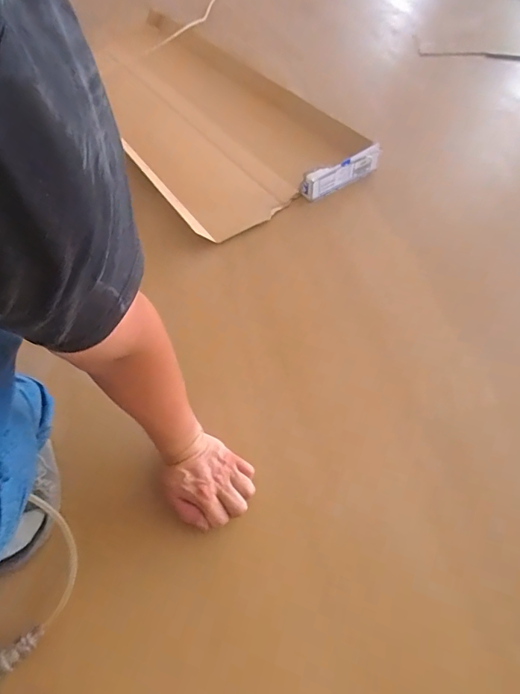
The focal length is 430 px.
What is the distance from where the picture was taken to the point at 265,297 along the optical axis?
2.619ft

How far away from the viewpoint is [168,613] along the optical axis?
57.5 centimetres

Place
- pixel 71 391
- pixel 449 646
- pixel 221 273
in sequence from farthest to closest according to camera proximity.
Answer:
1. pixel 221 273
2. pixel 71 391
3. pixel 449 646

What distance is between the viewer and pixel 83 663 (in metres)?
0.525

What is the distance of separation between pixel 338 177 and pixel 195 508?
2.567 ft

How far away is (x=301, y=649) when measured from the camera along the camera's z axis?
0.569 m

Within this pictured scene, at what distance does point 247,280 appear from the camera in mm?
826

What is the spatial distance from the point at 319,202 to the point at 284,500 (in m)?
0.661

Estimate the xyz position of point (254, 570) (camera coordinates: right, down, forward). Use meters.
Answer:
(-0.009, 0.302, 0.609)

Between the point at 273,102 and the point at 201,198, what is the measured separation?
0.544m

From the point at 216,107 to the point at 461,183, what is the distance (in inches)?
31.94

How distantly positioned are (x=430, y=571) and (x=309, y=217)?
0.707 meters

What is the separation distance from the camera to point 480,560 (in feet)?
1.910

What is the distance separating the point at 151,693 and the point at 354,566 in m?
0.286

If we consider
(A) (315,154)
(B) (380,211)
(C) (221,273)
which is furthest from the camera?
(A) (315,154)

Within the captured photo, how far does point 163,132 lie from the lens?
116.1cm

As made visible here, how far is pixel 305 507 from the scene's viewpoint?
0.625 metres

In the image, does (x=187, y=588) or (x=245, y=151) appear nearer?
(x=187, y=588)

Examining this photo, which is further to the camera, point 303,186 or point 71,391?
point 303,186

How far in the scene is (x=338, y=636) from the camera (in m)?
0.574

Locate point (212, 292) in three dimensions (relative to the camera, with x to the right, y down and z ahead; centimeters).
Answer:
(-8.9, -10.6, 79.2)

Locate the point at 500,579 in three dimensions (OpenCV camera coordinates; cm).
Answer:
(30.5, 29.1, 57.4)

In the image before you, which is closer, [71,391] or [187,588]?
[187,588]
